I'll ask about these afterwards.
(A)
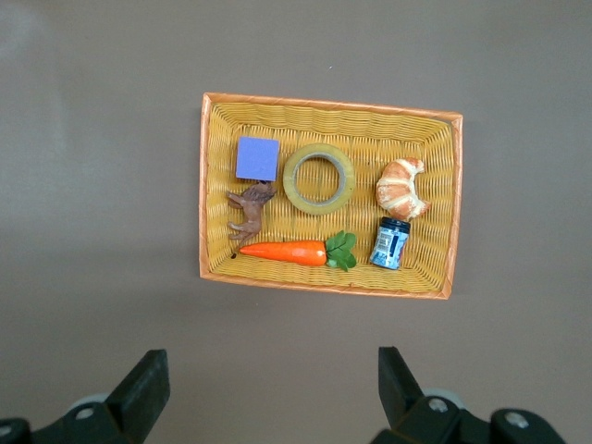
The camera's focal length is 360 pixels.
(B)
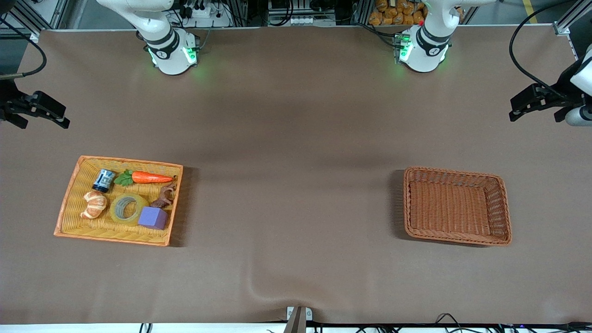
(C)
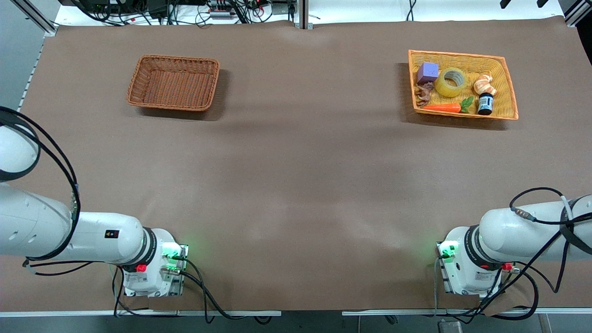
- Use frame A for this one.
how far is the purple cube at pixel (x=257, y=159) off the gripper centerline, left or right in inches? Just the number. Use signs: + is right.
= -2
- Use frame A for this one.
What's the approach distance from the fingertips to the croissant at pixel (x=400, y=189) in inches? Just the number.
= 16
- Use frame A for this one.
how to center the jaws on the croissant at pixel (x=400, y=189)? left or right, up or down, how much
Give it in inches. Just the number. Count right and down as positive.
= 7, -3
